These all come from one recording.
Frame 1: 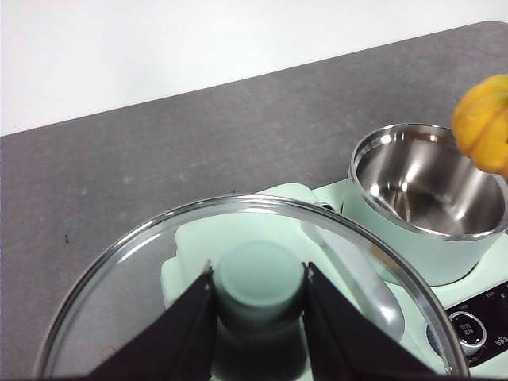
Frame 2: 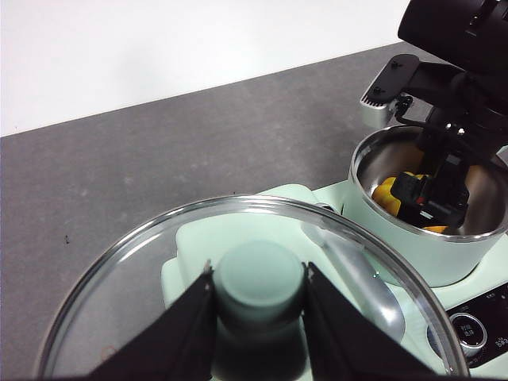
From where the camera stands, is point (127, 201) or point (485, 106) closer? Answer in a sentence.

From the camera's viewpoint, the closer of point (127, 201) and point (485, 106) is point (485, 106).

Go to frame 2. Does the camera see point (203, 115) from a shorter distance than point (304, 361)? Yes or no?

No.

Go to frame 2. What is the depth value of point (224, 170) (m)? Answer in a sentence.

The estimated depth of point (224, 170) from the camera is 0.563 m.

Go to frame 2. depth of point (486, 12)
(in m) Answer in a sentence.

Along the camera's viewing axis, point (486, 12) is 0.225 m out.

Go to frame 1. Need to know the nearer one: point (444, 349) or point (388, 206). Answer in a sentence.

Out of point (444, 349) and point (388, 206), closest to the camera is point (444, 349).

